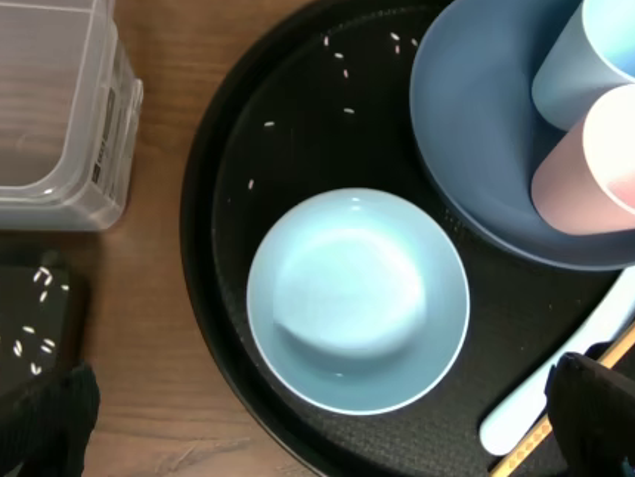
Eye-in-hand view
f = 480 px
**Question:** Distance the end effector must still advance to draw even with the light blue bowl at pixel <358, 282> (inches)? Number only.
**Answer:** 7.1

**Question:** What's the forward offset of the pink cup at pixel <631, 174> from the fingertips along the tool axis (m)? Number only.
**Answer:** 0.184

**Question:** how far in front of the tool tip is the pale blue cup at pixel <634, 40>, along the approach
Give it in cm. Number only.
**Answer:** 24.9

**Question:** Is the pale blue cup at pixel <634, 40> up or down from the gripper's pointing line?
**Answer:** up

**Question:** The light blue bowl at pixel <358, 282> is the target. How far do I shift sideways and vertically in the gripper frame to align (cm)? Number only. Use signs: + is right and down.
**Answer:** (2.2, 10.0)

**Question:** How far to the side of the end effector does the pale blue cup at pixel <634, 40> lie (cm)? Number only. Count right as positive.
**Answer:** 19.7

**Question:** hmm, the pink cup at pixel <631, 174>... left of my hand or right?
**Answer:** right

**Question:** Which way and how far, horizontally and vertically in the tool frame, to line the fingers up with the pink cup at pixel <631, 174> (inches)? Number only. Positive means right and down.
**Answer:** (7.0, 1.1)

